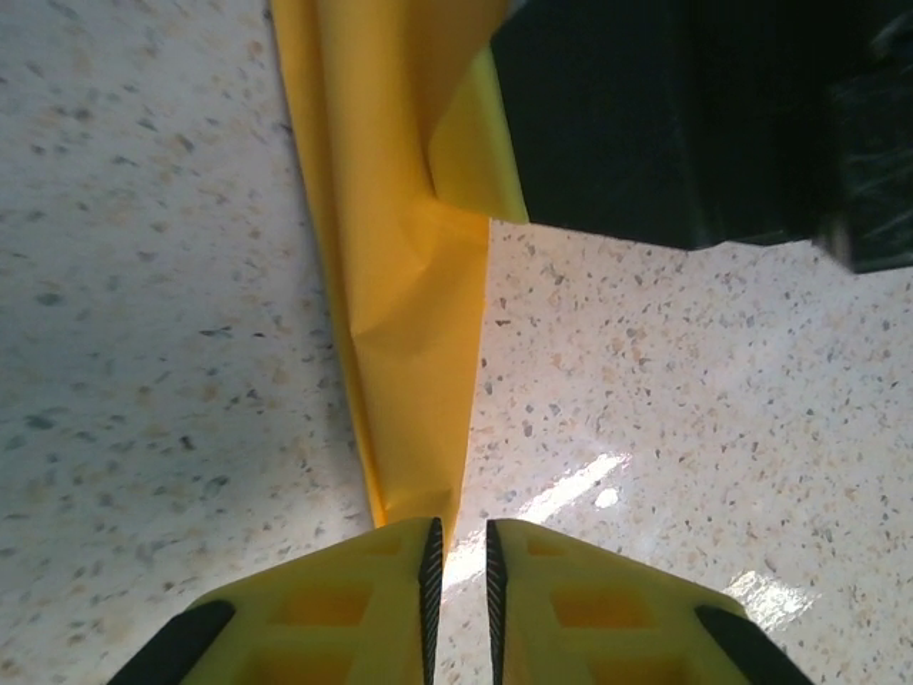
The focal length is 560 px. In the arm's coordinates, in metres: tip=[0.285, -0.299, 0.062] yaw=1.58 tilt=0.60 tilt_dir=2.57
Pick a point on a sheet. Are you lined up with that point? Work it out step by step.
Sheet: pixel (393, 214)
Going straight down, the gripper lands at: (398, 482)
Error right in the image ~ -0.001 m
Error up in the image ~ 0.066 m
Image right, in the arm's axes = (cos(yaw), sin(yaw)) = (cos(1.58), sin(1.58)) = (-0.009, 1.000)
Image up, in the arm's axes = (-sin(yaw), cos(yaw)) = (-1.000, -0.009)
Move = error right * image right + error up * image up = -0.001 * (-0.009, 1.000) + 0.066 * (-1.000, -0.009) = (-0.066, -0.002) m
Goal = tip + move = (0.285, -0.299) + (-0.066, -0.002) = (0.219, -0.301) m
Length of the move = sqrt((-0.066)**2 + (-0.002)**2) = 0.066 m
Lined up (within 0.02 m)? 0.066 >= 0.02, so no
